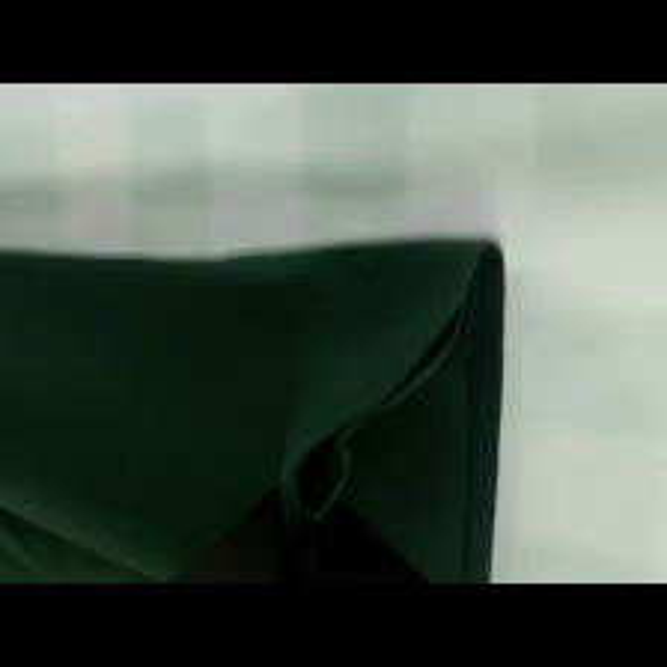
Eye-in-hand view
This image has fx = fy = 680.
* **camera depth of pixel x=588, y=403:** 0.22 m.
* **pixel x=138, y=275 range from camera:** 0.29 m.
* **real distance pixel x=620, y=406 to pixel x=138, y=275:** 0.19 m.
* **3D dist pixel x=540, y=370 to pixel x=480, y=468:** 0.04 m.
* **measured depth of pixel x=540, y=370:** 0.22 m.
